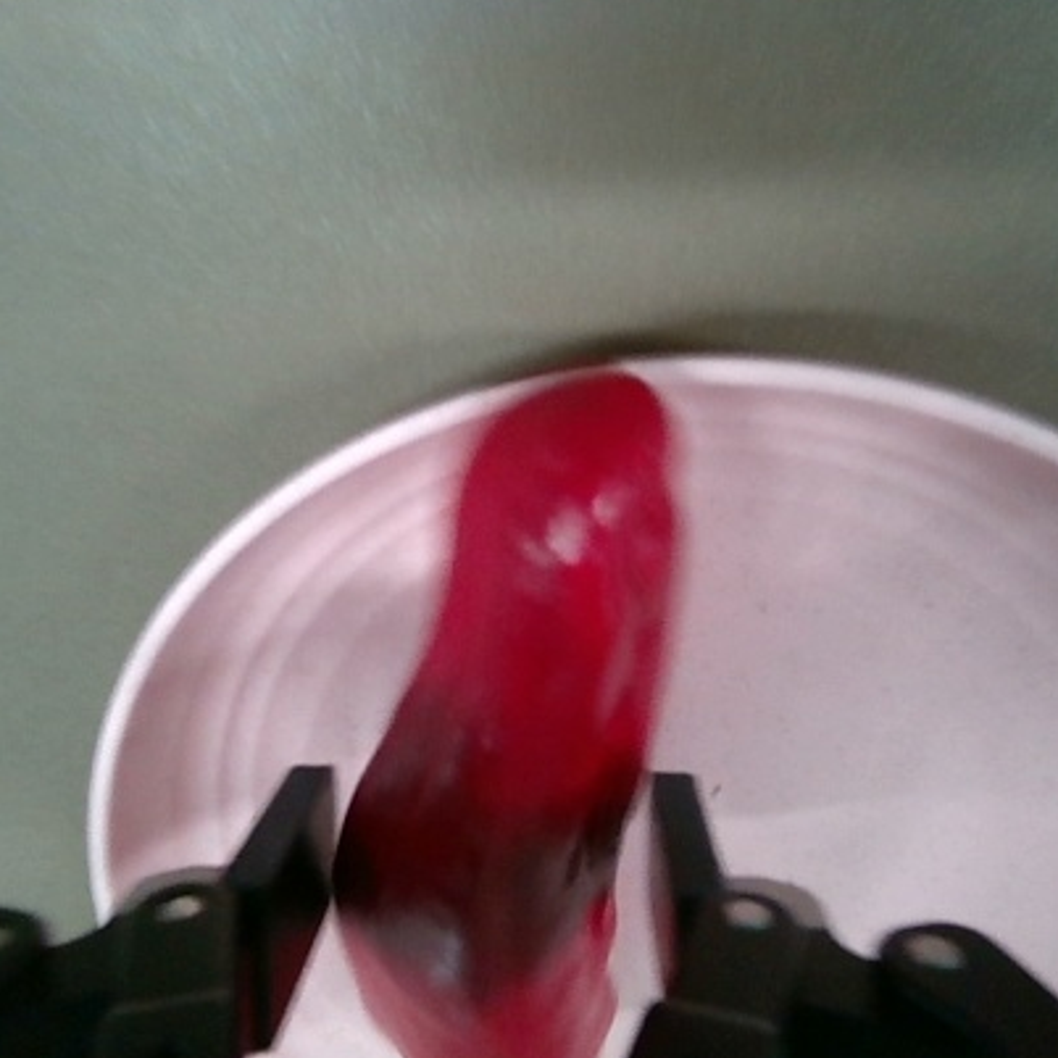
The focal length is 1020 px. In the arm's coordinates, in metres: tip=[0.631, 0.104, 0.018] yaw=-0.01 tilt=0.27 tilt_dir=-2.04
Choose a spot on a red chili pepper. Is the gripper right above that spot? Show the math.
Red chili pepper: at (501, 780)
Where the gripper would land: (489, 862)
Offset right in the picture ≈ 0.007 m
Offset up in the picture ≈ 0.032 m
Picture right, in the arm's axes = (cos(yaw), sin(yaw)) = (cos(-0.01), sin(-0.01)) = (1.000, -0.010)
Picture up, in the arm's axes = (-sin(yaw), cos(yaw)) = (0.010, 1.000)
Move = offset right × picture right + offset up × picture up = 0.007 × (1.000, -0.010) + 0.032 × (0.010, 1.000) = (0.007, 0.032) m
Goal = tip + move = (0.631, 0.104) + (0.007, 0.032) = (0.638, 0.136) m
Length of the move = √(0.007² + 0.032²) = 0.033 m
Lined up (within 0.02 m)? 0.033 ≥ 0.02, so no
